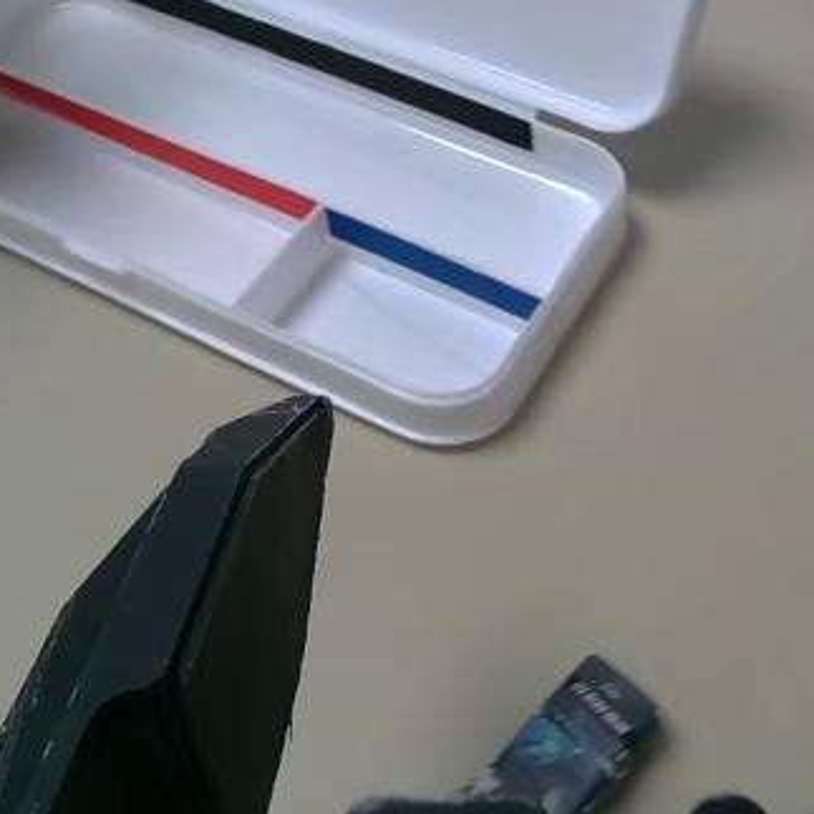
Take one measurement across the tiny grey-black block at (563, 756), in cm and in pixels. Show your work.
True size ≈ 1.9 cm
Edge pixels: (525, 721), (608, 798)
Size in pixels = √((608 − 525)² + (798 − 721)²) = 113 px
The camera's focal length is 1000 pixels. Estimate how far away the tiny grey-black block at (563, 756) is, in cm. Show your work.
Depth = focal length × true size / size in pixels = 1000 × 1.9 / 113 = 16.8 cm
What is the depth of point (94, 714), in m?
0.072
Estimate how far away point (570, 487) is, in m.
0.210
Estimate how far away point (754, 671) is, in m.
0.187
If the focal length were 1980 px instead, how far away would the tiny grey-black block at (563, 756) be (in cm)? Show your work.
Depth = focal length × true size / size in pixels = 1980 × 1.9 / 113 = 33.3 cm
